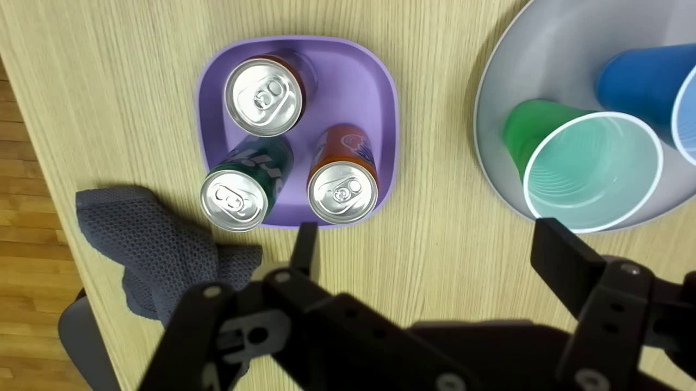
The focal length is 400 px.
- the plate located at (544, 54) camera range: 0.358 m.
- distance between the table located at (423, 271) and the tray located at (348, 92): 0.215 m.
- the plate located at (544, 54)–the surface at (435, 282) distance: 0.259 m.
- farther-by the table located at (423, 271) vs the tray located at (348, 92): 0.076 m.
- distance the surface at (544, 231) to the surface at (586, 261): 0.026 m.
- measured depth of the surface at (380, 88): 0.369 m.
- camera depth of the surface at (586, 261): 0.127 m.
